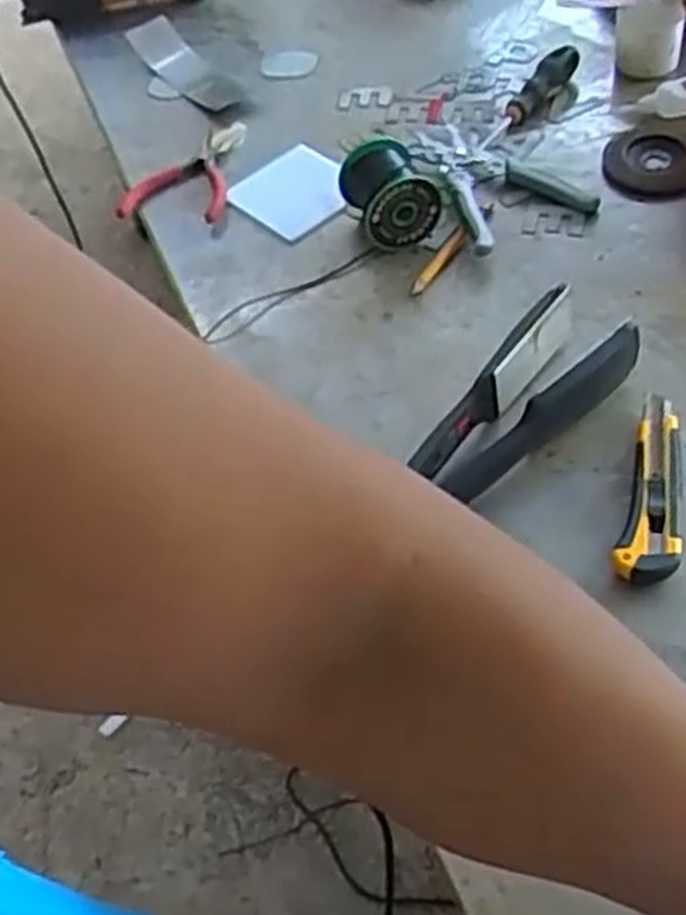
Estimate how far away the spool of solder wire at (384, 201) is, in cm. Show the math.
Edges: (361, 142), (419, 243)
True size ≈ 10.4 cm
Size in pixels = √((419 − 361)² + (243 − 142)²) = 116 px
Focal length ≈ 1000 px
Distance = focal length × true size / size in pixels = 1000 × 10.4 / 116 = 89.7 cm
